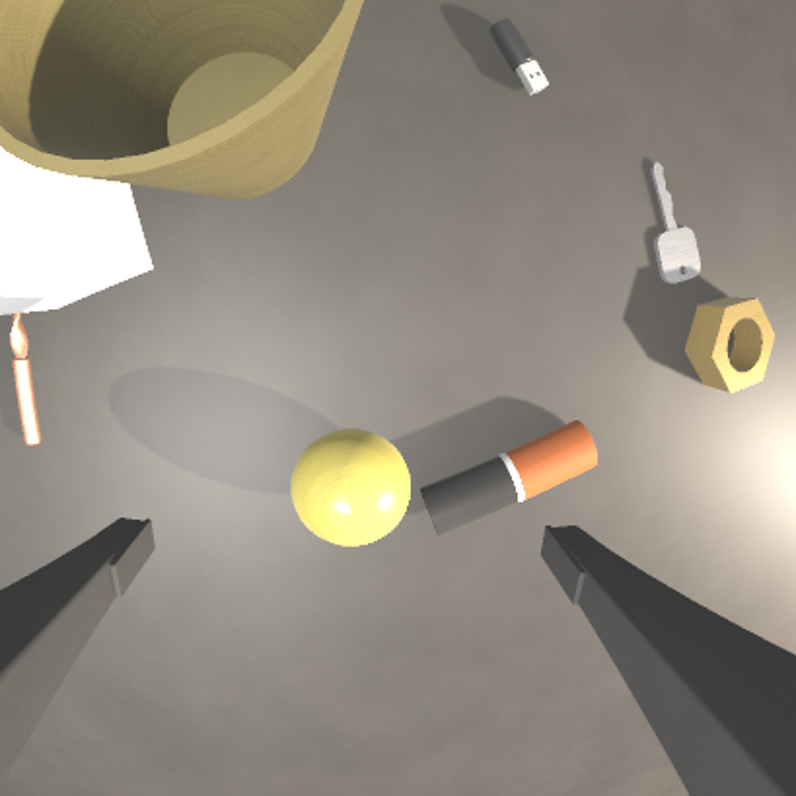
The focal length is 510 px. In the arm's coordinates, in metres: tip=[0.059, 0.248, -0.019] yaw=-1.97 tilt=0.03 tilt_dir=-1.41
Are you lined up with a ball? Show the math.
Ball: pixel (351, 487)
Spot straight below the gripper: (344, 454)
Gap right in the picture ≈ 0.003 m
Gap up in the picture ≈ -0.009 m
Picture right, in the arm's axes = (cos(yaw), sin(yaw)) = (cos(-1.97), sin(-1.97)) = (-0.389, -0.921)
Picture up, in the arm's axes = (-sin(yaw), cos(yaw)) = (0.921, -0.389)
Move = gap right * picture right + gap up * picture up = 0.003 * (-0.389, -0.921) + (-0.009) * (0.921, -0.389) = (-0.009, 0.001) m
Goal = tip + move = (0.059, 0.248) + (-0.009, 0.001) = (0.050, 0.249) m
Length of the move = sqrt((-0.009)^2 + 0.001^2) = 0.009 m
Lined up (within 0.02 m)? 0.009 < 0.02, so yes
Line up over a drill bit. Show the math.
Drill bit: pixel (24, 382)
Spot straight below the gripper: (344, 454)
Gap right in the picture ≈ -0.136 m
Gap up in the picture ≈ 0.014 m
Picture right, in the arm's axes = (cos(yaw), sin(yaw)) = (cos(-1.97), sin(-1.97)) = (-0.389, -0.921)
Picture up, in the arm's axes = (-sin(yaw), cos(yaw)) = (0.921, -0.389)
Move = gap right * picture right + gap up * picture up = -0.136 * (-0.389, -0.921) + 0.014 * (0.921, -0.389) = (0.066, 0.120) m
Goal = tip + move = (0.059, 0.248) + (0.066, 0.120) = (0.125, 0.368) m
Length of the move = sqrt(0.066^2 + 0.120^2) = 0.137 m
Lined up already (within 0.02 m)? 0.137 >= 0.02, so no
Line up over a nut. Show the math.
Nut: pixel (746, 343)
Spot straight below the gripper: (344, 454)
Gap right in the picture ≈ 0.188 m
Gap up in the picture ≈ 0.035 m
Picture right, in the arm's axes = (cos(yaw), sin(yaw)) = (cos(-1.97), sin(-1.97)) = (-0.389, -0.921)
Picture up, in the arm's axes = (-sin(yaw), cos(yaw)) = (0.921, -0.389)
Move = gap right * picture right + gap up * picture up = 0.188 * (-0.389, -0.921) + 0.035 * (0.921, -0.389) = (-0.041, -0.187) m
Goal = tip + move = (0.059, 0.248) + (-0.041, -0.187) = (0.018, 0.061) m
Length of the move = sqrt((-0.041)^2 + (-0.187)^2) = 0.191 m
Lined up already (within 0.02 m)? 0.191 >= 0.02, so no
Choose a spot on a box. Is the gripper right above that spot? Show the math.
Box: pixel (16, 220)
Spot straight below the gripper: (344, 454)
Gap right in the picture ≈ -0.092 m
Gap up in the picture ≈ 0.073 m
Picture right, in the arm's axes = (cos(yaw), sin(yaw)) = (cos(-1.97), sin(-1.97)) = (-0.389, -0.921)
Picture up, in the arm's axes = (-sin(yaw), cos(yaw)) = (0.921, -0.389)
Move = gap right * picture right + gap up * picture up = -0.092 * (-0.389, -0.921) + 0.073 * (0.921, -0.389) = (0.103, 0.056) m
Goal = tip + move = (0.059, 0.248) + (0.103, 0.056) = (0.162, 0.304) m
Length of the move = sqrt(0.103^2 + 0.056^2) = 0.117 m
Lined up (within 0.02 m)? 0.117 >= 0.02, so no
